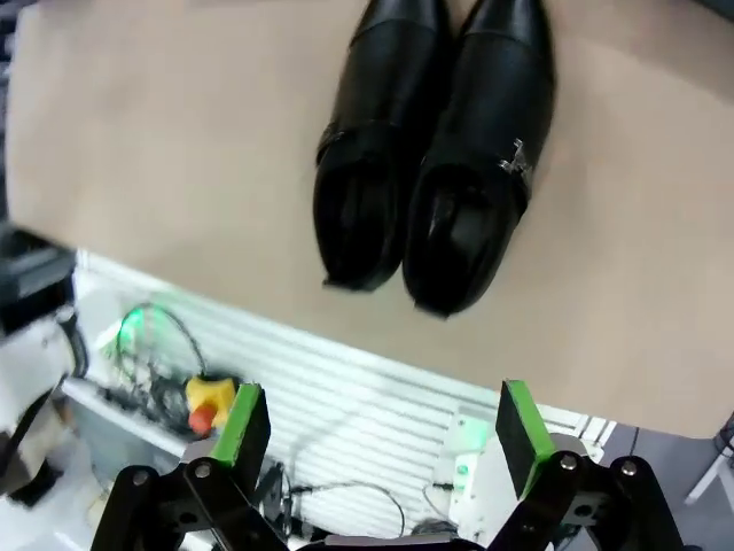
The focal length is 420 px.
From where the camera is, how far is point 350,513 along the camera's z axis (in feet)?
2.36

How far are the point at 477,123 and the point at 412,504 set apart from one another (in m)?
0.65

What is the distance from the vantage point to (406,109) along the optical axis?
0.26 m

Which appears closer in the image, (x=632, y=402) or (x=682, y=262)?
(x=682, y=262)

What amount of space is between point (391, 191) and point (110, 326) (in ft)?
2.31

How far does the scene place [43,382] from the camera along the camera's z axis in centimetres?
56.7

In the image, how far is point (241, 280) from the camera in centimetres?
44.4

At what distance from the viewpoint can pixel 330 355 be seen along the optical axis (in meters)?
0.61

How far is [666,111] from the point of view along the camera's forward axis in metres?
0.25

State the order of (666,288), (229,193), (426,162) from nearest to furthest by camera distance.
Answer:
1. (426,162)
2. (666,288)
3. (229,193)

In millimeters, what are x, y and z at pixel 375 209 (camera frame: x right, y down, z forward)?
(5, -49, 271)

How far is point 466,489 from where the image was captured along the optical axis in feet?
1.72

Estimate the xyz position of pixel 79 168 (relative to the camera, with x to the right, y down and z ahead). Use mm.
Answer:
(-420, -168, 483)

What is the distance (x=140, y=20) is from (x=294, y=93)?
10.01 inches

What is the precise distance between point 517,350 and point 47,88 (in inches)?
29.84

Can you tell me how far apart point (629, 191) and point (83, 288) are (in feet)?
3.20

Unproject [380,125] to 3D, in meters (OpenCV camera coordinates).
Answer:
(0.008, -0.102, 0.255)

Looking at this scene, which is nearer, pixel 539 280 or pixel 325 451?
pixel 539 280

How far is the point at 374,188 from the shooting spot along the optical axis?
0.876ft

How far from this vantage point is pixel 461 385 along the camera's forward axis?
55.3 cm

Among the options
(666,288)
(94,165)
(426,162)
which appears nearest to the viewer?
(426,162)

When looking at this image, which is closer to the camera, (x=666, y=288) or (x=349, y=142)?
(x=349, y=142)

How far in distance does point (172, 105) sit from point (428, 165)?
330 mm
